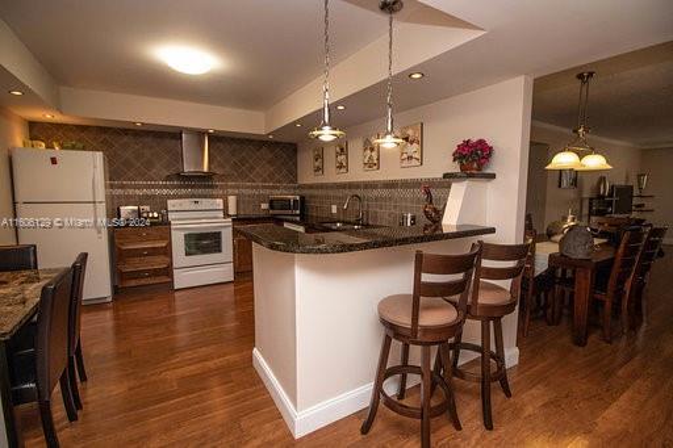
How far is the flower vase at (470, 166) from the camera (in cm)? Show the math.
Edges: (459, 167), (481, 166)
Actual span ≈ 15.9 cm
Apparent span = √((481 - 459)² + (167 - 166)²) = 22 px
Focal length ≈ 330 px
Depth = focal length · actual span / apparent span = 330 · 15.9 / 22 = 238.5 cm
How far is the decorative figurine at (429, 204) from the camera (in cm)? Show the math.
Edges: (422, 186), (439, 223)
Actual span ≈ 30.1 cm
Apparent span = √((439 - 422)² + (223 - 186)²) = 41 px
Depth = focal length · actual span / apparent span = 330 · 30.1 / 41 = 242.3 cm
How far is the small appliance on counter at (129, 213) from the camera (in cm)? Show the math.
Edges: (118, 213), (139, 212)
Actual span ≈ 27.5 cm
Apparent span = √((139 - 118)² + (213 - 212)²) = 21 px
Depth = focal length · actual span / apparent span = 330 · 27.5 / 21 = 432.1 cm
